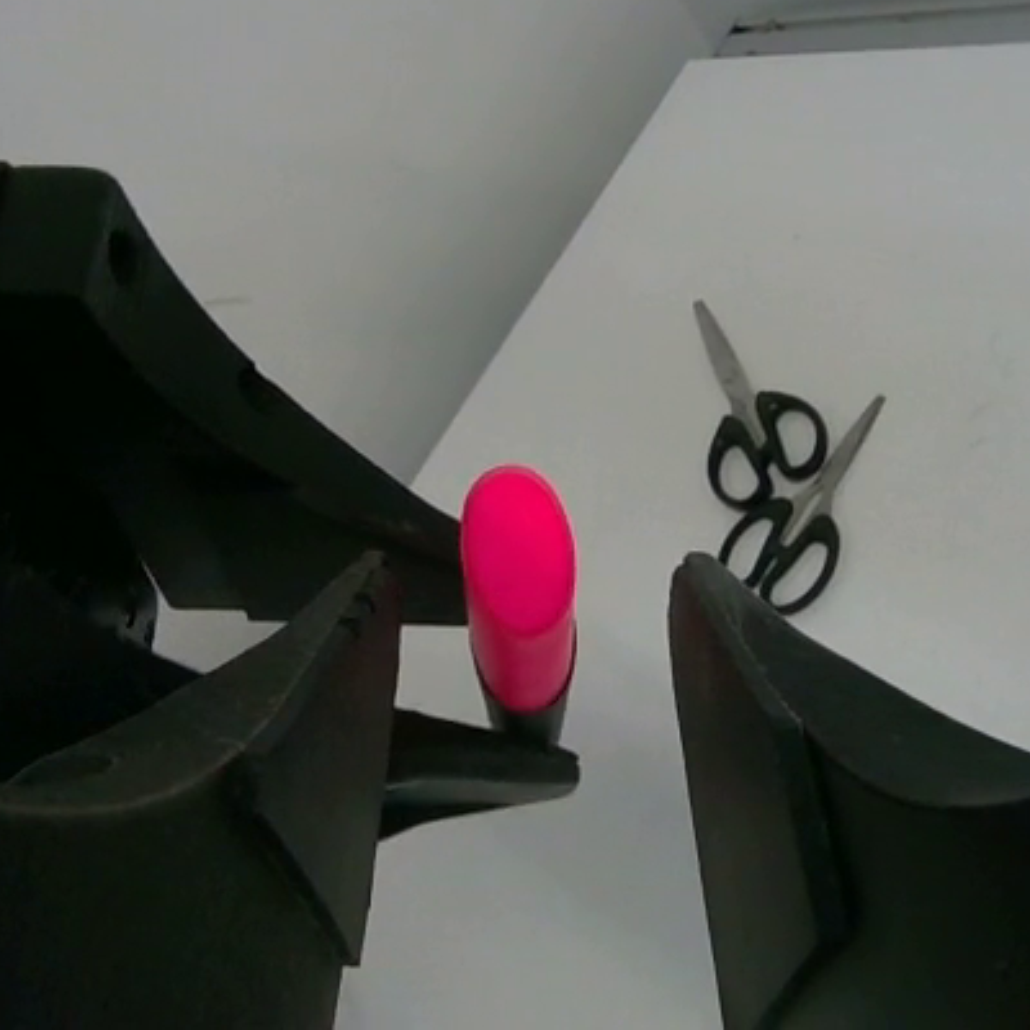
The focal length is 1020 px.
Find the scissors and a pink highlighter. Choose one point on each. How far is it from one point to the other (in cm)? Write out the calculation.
Scissors: pixel (784, 547), depth: about 46.9 cm
Pink highlighter: pixel (516, 529), depth: about 14.2 cm
Difference in the image plane: about 12.2 cm
Depth difference = 46.9 - 14.2 = 32.7 cm
Distance = sqrt(difference in the image plane^2 + depth difference^2) = sqrt(12.2^2 + 32.7^2) = 34.9 cm
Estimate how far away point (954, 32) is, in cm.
60.6
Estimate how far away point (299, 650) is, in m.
0.10
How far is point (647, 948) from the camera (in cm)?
41.4
